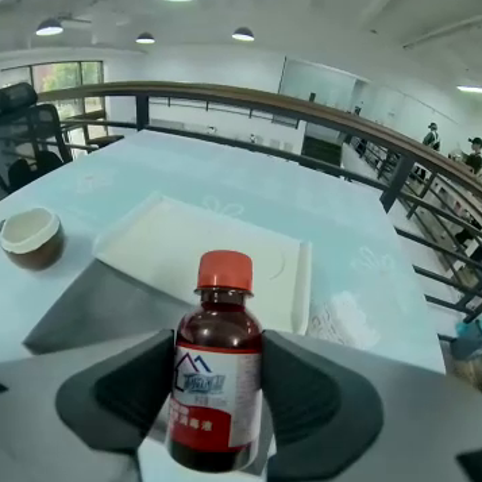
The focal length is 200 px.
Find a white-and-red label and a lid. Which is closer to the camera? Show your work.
White-and-red label: pixel (215, 413), depth ≈ 6.9 cm
Lid: pixel (220, 268), depth ≈ 10.1 cm
Compare the depths: 6.9 < 10.1
Closer: white-and-red label
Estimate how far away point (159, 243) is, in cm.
24.7
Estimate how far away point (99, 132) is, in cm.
429.8
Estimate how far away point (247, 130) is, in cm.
572.1
